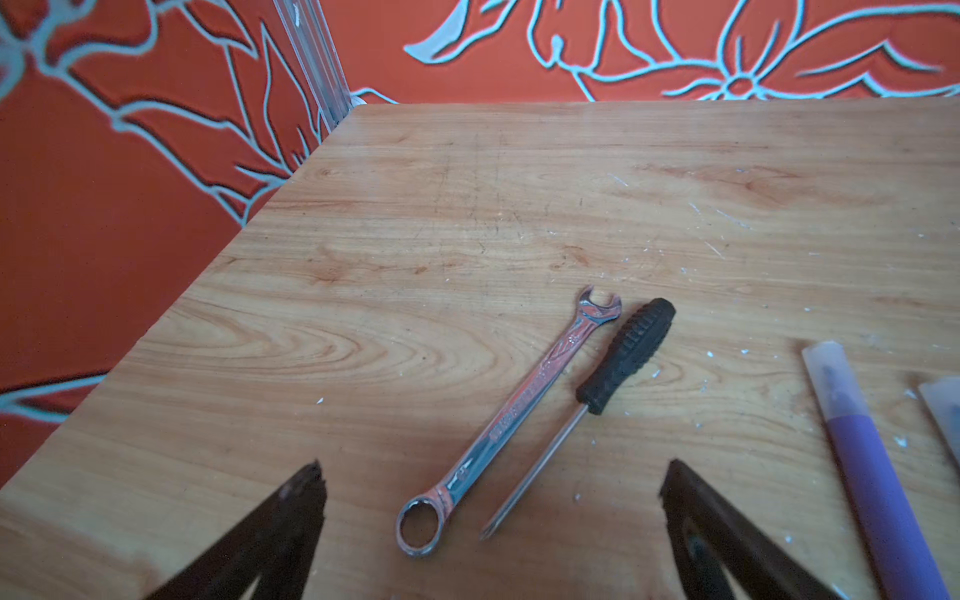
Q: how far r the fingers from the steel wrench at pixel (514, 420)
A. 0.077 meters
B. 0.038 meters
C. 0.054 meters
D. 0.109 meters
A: A.
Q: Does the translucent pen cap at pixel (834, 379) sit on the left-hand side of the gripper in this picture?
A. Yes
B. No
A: B.
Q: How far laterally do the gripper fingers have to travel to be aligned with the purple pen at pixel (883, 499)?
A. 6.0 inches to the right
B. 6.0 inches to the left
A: A.
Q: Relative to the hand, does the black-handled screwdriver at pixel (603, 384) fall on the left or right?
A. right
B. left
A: A.
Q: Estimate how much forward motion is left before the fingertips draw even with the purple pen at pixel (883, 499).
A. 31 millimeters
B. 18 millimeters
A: B.
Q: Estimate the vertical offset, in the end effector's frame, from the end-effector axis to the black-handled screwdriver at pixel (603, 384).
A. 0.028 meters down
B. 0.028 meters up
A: A.
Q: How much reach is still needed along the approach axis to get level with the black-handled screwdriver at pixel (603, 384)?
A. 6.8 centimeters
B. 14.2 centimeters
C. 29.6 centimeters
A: A.
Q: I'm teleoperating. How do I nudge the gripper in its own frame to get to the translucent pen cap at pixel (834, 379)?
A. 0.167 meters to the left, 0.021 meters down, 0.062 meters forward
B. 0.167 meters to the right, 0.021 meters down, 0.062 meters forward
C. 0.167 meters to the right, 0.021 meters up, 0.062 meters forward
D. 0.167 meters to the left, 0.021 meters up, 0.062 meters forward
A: B.
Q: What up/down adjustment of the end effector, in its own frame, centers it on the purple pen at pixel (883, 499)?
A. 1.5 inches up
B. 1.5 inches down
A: B.
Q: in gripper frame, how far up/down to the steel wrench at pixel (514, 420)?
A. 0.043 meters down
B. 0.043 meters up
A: A.
